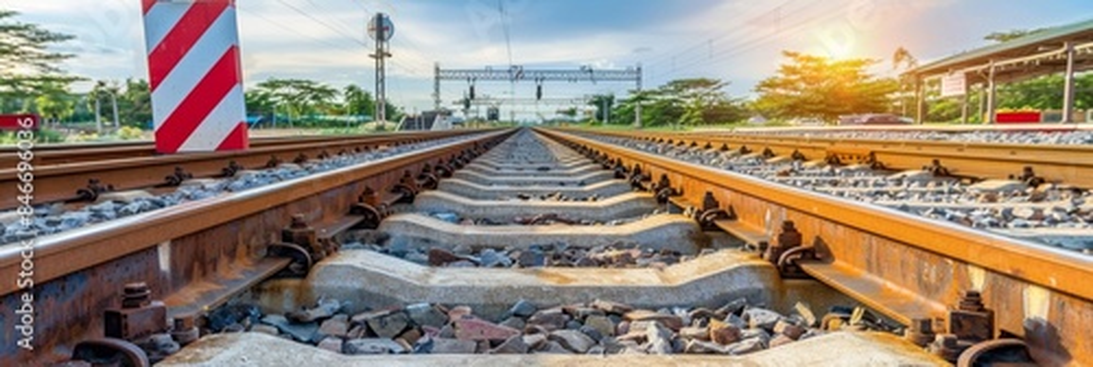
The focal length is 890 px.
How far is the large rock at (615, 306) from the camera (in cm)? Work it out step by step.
Opposite edges: (591, 303), (633, 309)
Physical size ~ 13.4 cm
Size in the image = sqrt((633 - 591)**2 + (309 - 303)**2) = 42 px
Distance from the camera = focal length * physical size / size in the image = 890 * 13.4 / 42 = 284.0 cm
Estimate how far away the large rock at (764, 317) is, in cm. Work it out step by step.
Opposite edges: (743, 314), (784, 317)
Physical size ~ 12.2 cm
Size in the image = sqrt((784 - 743)**2 + (317 - 314)**2) = 41 px
Distance from the camera = focal length * physical size / size in the image = 890 * 12.2 / 41 = 264.8 cm
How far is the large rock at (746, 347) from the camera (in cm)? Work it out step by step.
Opposite edges: (728, 350), (764, 342)
Physical size ~ 9.7 cm
Size in the image = sqrt((764 - 728)**2 + (350 - 342)**2) = 37 px
Distance from the camera = focal length * physical size / size in the image = 890 * 9.7 / 37 = 233.3 cm
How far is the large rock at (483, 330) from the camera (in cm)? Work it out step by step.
Opposite edges: (454, 331), (520, 332)
Physical size ~ 18.7 cm
Size in the image = sqrt((520 - 454)**2 + (332 - 331)**2) = 66 px
Distance from the camera = focal length * physical size / size in the image = 890 * 18.7 / 66 = 252.2 cm
